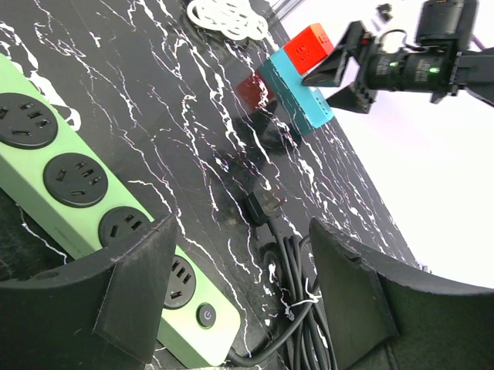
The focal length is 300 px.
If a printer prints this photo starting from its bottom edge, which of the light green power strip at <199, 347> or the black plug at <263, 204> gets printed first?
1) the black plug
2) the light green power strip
2
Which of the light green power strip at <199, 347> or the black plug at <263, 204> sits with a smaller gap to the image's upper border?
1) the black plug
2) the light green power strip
1
